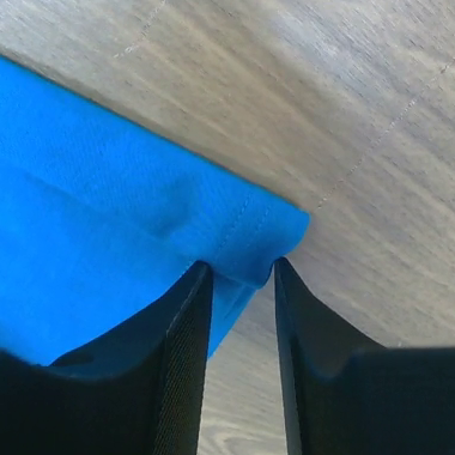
fingertip distance (the blue cloth at (36,216)): 3 in
